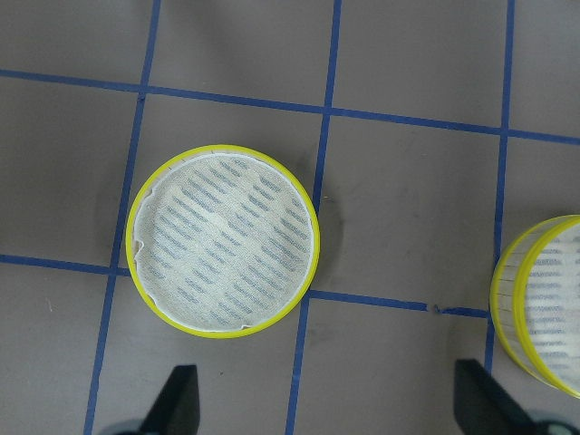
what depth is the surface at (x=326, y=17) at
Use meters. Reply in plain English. The z-distance from the camera to the surface at (x=326, y=17) is 0.559 m.
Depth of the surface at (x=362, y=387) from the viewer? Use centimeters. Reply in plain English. The distance between the lens and the surface at (x=362, y=387) is 51.9 cm.
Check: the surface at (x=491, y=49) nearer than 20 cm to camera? No
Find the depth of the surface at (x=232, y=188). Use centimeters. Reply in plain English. From the viewpoint of this photo, the surface at (x=232, y=188) is 49.8 cm away.
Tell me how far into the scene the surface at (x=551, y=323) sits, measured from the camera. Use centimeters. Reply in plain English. The surface at (x=551, y=323) lies at roughly 50.6 cm from the camera.
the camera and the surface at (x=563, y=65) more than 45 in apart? No
